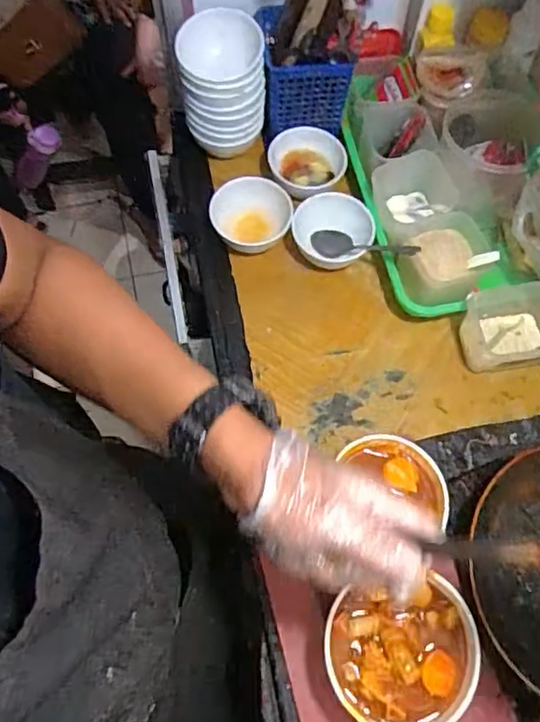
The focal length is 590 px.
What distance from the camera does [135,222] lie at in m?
1.750

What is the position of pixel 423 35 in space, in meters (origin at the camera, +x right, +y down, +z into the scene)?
(0.195, -0.412, 0.726)

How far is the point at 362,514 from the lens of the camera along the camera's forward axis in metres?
0.354

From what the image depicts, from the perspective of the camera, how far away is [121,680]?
1.209ft

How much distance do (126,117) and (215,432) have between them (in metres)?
1.329

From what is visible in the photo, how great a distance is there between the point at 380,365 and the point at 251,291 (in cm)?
17.2

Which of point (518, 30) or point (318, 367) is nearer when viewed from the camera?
point (318, 367)

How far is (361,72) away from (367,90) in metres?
0.029

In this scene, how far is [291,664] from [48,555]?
14.13 inches

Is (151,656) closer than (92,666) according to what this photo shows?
No

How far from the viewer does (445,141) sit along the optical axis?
651 mm

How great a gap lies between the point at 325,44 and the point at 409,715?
0.657m

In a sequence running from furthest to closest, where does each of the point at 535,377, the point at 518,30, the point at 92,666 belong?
1. the point at 518,30
2. the point at 535,377
3. the point at 92,666

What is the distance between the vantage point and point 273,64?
646 millimetres

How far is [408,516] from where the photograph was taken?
35.9cm

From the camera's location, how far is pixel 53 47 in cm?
137.0

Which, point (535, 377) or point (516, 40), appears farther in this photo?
point (516, 40)

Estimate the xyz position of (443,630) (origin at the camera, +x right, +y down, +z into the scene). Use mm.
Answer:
(146, 225, 497)

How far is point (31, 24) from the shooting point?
1295 millimetres

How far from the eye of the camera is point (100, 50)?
139.3cm

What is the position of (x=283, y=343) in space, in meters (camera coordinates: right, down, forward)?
(0.016, -0.021, 0.661)

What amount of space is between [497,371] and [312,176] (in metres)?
0.325

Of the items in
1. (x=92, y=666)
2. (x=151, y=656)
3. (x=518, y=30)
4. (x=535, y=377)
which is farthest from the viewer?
(x=518, y=30)
